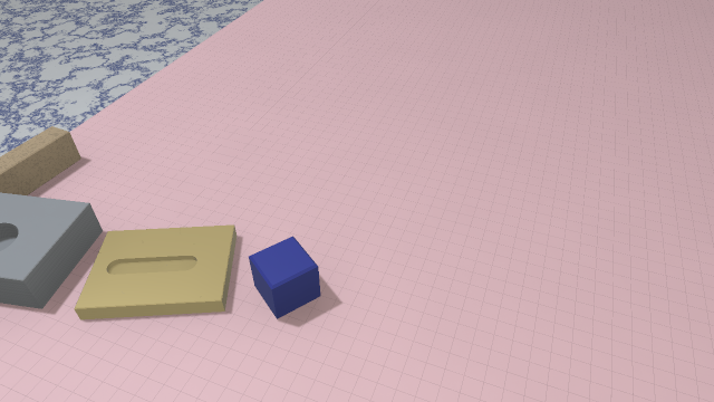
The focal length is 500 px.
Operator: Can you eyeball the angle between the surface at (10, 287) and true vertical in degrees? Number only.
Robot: 0
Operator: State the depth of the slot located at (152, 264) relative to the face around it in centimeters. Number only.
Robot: 0.4
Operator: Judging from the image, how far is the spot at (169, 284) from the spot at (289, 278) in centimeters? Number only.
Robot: 8.1
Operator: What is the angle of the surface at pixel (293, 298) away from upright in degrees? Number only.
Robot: 0
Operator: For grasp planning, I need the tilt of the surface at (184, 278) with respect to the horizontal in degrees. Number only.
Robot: 0
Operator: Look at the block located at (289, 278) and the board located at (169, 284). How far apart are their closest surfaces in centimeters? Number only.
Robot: 1.7
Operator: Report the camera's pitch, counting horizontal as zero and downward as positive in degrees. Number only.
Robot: 41
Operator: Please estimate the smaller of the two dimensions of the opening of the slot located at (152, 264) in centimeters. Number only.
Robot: 1.3
